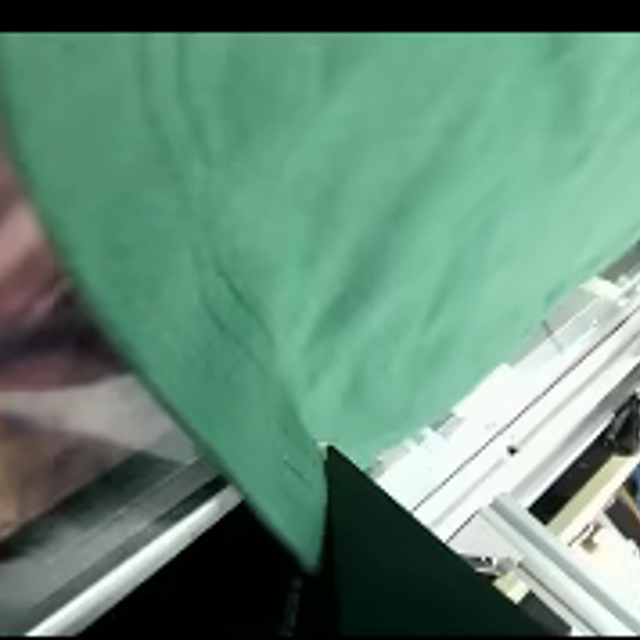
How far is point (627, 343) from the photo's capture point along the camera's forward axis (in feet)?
1.638

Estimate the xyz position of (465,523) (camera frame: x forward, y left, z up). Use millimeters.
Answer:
(415, -70, -98)

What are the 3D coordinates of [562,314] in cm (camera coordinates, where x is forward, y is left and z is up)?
(40.3, -11.3, 0.2)

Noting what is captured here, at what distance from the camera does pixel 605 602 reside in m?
0.399

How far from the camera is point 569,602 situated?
0.399 m

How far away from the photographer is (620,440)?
709 mm

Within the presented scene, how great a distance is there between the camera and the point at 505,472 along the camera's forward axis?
0.434 m

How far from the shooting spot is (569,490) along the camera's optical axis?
787 millimetres

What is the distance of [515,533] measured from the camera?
16.09 inches

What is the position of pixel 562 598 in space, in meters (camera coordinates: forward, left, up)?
(0.402, -0.114, -0.131)

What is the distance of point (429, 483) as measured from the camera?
0.383 meters

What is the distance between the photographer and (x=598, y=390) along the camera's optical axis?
1.624 ft
